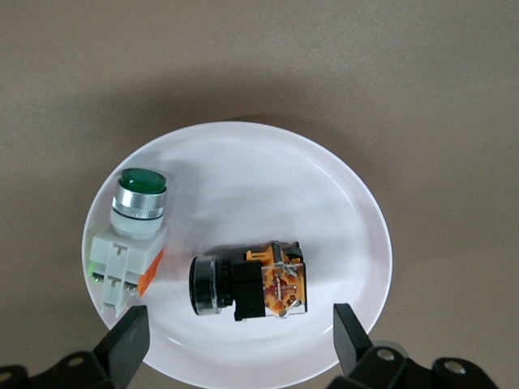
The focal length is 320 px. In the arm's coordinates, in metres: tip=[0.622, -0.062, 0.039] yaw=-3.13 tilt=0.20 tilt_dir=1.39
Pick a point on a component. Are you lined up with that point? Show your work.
Component: pixel (263, 279)
Spot straight below the gripper: (243, 288)
Error right in the image ≈ 0.012 m
Error up in the image ≈ 0.004 m
Image right, in the arm's axes = (cos(yaw), sin(yaw)) = (cos(-3.13), sin(-3.13)) = (-1.000, -0.012)
Image up, in the arm's axes = (-sin(yaw), cos(yaw)) = (0.012, -1.000)
Move = error right × image right + error up × image up = 0.012 × (-1.000, -0.012) + 0.004 × (0.012, -1.000) = (-0.012, -0.004) m
Goal = tip + move = (0.622, -0.062) + (-0.012, -0.004) = (0.610, -0.066) m
Length of the move = √((-0.012)² + (-0.004)²) = 0.013 m
Lined up (within 0.02 m)? 0.013 < 0.02, so yes
